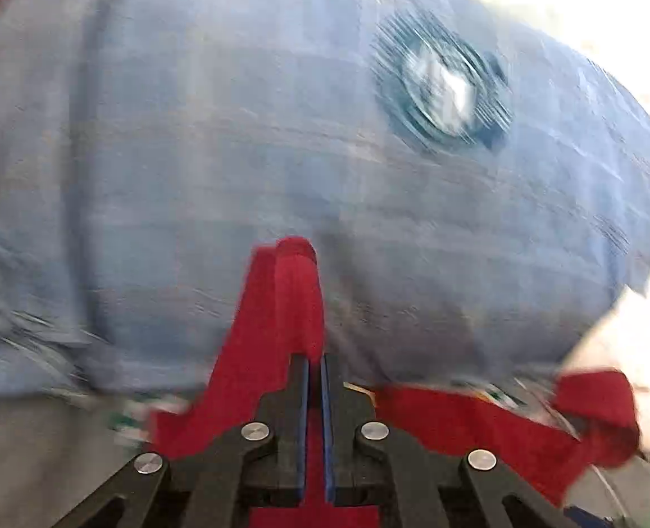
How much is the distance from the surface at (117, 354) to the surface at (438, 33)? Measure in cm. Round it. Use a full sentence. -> Going straight from the surface at (117, 354) to the surface at (438, 33) covers 42 centimeters.
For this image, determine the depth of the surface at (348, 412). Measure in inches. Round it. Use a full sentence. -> The z-distance from the camera to the surface at (348, 412) is 4 inches.
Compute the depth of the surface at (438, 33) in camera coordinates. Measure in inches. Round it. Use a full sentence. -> The surface at (438, 33) lies at roughly 10 inches from the camera.
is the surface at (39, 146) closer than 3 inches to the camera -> no
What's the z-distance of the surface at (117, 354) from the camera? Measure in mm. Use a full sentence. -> From the lens, the surface at (117, 354) is about 288 millimeters away.
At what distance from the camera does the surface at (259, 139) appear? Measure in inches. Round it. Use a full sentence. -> The estimated depth of the surface at (259, 139) from the camera is 10 inches.
